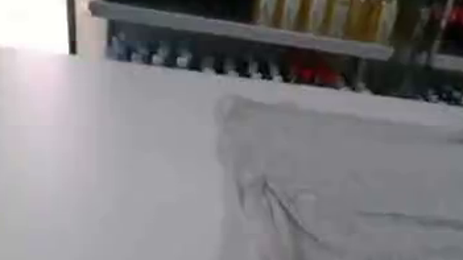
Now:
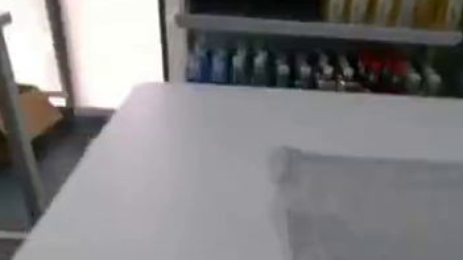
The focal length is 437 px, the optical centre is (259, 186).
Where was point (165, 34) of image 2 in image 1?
[74, 25]
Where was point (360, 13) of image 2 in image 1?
[292, 19]
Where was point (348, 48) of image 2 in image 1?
[279, 57]
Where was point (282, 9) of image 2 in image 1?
[209, 7]
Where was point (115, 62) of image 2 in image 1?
hidden
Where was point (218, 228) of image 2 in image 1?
[33, 226]
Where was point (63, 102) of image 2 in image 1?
out of view
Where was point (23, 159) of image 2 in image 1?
out of view
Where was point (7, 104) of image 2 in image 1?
out of view
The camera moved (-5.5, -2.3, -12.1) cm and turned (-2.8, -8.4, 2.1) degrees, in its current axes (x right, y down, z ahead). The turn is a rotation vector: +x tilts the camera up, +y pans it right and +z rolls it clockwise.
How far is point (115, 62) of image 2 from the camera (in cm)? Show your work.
Match in image 1: hidden, so can't triangulate
Depth by eye ≈ 204.6 cm
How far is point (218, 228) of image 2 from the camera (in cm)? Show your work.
Match in image 1: (33, 226)
Lens distortion: small
With the camera's turn undone = (33, 226) rotated by (2.8, 8.4, -2.1) degrees = (111, 209)
Parallax in x = 111 - 218 = -107 px
Pixels from centre = 111 - 259 = -148 px
Depth = (focal length · move right - pixels from centre · move ahead) / parallax = (437 · (-5.5) - (-148) · (-12.1)) / (-107) = (-2403.5 - 1790.8) / (-107) = -4194.3 / (-107) = 39.2 cm
